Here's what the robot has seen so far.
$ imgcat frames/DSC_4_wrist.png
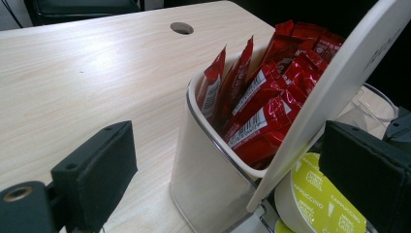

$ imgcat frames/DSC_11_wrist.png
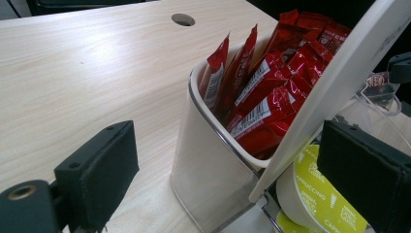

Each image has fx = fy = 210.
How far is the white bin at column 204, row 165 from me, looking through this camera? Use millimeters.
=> 132mm
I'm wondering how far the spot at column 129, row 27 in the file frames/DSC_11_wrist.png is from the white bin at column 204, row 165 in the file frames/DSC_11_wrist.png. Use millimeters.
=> 333mm
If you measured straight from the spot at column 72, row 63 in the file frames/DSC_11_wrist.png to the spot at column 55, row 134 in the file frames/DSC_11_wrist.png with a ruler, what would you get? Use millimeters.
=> 117mm
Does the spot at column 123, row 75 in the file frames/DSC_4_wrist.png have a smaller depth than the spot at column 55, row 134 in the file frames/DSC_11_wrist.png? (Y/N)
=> N
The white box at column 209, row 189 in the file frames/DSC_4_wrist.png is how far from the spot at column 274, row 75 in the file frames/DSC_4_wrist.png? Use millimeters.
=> 81mm
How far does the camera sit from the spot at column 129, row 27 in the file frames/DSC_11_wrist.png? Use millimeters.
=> 372mm
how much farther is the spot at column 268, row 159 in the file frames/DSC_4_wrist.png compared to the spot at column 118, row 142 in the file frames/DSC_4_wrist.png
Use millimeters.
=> 35mm
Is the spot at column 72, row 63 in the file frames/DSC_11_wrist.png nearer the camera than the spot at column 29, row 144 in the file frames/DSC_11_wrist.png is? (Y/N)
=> N
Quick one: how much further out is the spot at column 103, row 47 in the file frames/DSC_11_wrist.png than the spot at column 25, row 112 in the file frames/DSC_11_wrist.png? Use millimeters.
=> 95mm
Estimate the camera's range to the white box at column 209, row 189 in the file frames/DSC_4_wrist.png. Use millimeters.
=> 134mm
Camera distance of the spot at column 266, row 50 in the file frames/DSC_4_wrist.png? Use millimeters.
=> 166mm
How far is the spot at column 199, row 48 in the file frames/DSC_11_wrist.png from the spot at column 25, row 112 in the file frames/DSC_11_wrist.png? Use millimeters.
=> 270mm
